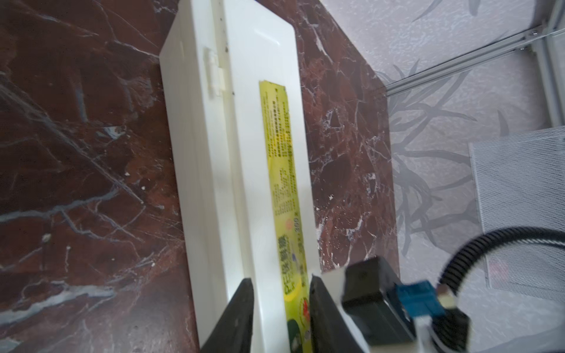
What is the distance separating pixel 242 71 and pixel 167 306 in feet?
0.638

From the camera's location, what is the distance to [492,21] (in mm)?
528

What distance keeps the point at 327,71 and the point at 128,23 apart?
1.153 feet

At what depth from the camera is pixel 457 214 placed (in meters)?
0.615

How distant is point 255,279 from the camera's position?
0.135m

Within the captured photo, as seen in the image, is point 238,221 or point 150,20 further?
point 150,20

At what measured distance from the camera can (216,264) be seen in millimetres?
139

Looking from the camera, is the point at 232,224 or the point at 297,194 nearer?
the point at 232,224

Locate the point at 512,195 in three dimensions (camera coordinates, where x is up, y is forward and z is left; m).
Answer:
(-0.048, 0.517, -0.605)

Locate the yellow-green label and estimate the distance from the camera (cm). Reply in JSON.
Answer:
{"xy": [283, 171], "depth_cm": 16.1}

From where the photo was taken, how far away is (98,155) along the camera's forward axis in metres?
0.152

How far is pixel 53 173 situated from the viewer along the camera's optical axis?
0.442ft

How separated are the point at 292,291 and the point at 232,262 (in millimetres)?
56

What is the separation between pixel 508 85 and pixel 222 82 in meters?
0.842

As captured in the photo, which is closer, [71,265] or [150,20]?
[71,265]

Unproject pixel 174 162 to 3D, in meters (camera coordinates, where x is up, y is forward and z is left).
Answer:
(0.012, 0.189, 0.103)

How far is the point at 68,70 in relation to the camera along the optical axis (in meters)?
0.145

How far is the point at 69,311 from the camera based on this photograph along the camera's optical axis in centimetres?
13.4
